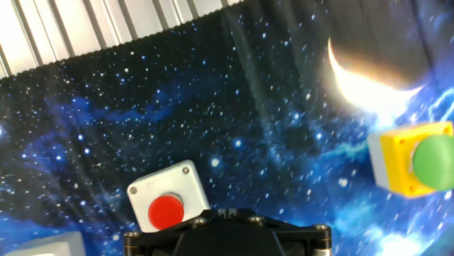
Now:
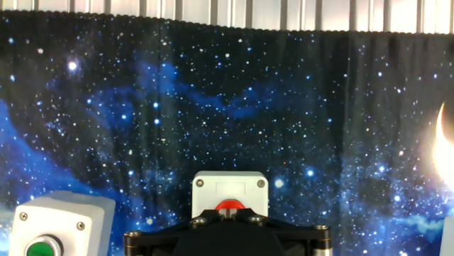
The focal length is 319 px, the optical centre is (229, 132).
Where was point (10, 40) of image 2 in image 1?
out of view
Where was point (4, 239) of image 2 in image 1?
out of view
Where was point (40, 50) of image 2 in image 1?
out of view
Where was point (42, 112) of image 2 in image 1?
out of view
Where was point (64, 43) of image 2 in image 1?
out of view
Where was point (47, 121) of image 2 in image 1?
out of view
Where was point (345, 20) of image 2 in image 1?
out of view
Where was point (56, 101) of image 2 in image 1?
out of view
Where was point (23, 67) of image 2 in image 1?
out of view
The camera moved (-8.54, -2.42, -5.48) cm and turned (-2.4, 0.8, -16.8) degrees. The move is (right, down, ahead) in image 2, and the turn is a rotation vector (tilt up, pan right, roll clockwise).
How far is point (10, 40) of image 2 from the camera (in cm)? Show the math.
Match in image 1: out of view, so can't triangulate
Depth by eye: about 42.4 cm
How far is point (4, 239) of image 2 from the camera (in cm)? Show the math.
Match in image 1: out of view, so can't triangulate
Depth by eye: about 45.0 cm
